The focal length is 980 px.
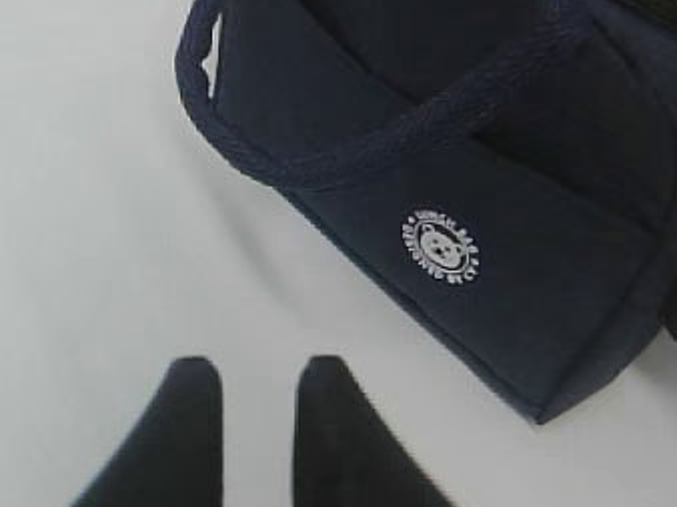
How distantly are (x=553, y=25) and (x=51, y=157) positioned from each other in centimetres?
27.7

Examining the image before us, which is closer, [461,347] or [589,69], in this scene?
[589,69]

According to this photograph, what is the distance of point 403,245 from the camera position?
1.328 feet

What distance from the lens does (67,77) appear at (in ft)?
1.643

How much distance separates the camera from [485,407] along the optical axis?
0.422m

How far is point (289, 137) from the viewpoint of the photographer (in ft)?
1.347

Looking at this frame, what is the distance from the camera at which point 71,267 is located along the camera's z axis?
443mm

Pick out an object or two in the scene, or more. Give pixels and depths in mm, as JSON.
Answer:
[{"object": "small white round logo", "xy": [447, 249], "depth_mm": 387}]

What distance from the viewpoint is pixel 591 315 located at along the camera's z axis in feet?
1.196

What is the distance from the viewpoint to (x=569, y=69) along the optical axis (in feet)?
0.983

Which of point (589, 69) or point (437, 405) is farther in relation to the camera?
point (437, 405)

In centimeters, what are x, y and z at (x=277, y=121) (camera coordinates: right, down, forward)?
(-2.5, -5.5, 41.0)

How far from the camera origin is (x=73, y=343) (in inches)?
16.68

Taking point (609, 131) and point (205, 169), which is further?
point (205, 169)

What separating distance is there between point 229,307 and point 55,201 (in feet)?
0.335

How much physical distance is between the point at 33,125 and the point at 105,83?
0.145 ft

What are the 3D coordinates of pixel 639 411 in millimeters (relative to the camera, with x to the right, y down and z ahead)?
(122, 63, 426)

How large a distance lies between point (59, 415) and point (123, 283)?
0.066m
